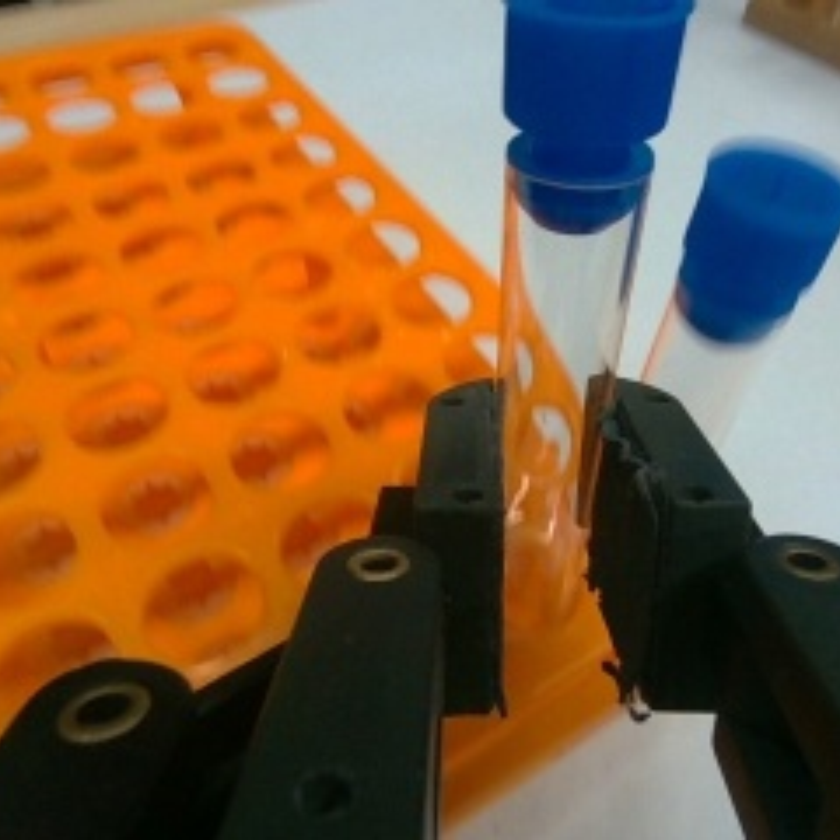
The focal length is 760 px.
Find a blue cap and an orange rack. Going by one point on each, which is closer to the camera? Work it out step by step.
Blue cap: at (778, 201), depth ≈ 8.0 cm
Orange rack: at (162, 306), depth ≈ 16.2 cm
Depths: 8.0 < 16.2
Closer to the camera: blue cap
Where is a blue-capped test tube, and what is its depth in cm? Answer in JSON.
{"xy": [593, 50], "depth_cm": 5.7}
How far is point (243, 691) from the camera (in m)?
0.07
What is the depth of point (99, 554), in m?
0.12
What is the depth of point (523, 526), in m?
0.09
